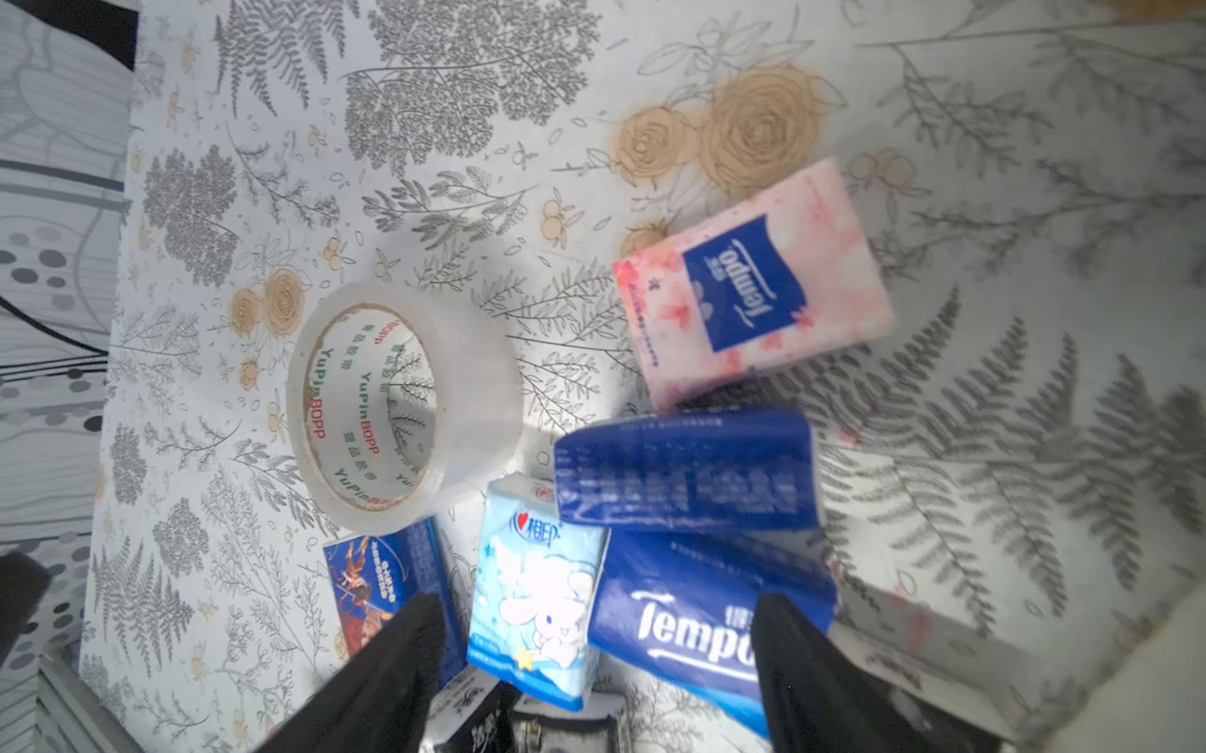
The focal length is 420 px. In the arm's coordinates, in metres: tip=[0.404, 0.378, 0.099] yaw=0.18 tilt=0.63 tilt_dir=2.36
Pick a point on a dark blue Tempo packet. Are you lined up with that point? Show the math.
Dark blue Tempo packet: at (679, 628)
Where the gripper would land, going straight down: (660, 542)
Error right in the picture ≈ 0.007 m
Error up in the picture ≈ -0.026 m
Picture right, in the arm's axes = (cos(yaw), sin(yaw)) = (cos(0.18), sin(0.18)) = (0.984, 0.179)
Picture up, in the arm's axes = (-sin(yaw), cos(yaw)) = (-0.179, 0.984)
Move = error right × picture right + error up × picture up = 0.007 × (0.984, 0.179) + (-0.026) × (-0.179, 0.984) = (0.012, -0.024) m
Target = tip + move = (0.404, 0.378) + (0.012, -0.024) = (0.416, 0.354) m
Distance to move = √(0.012² + (-0.024)²) = 0.027 m
Lined up (within 0.02 m)? 0.027 ≥ 0.02, so no
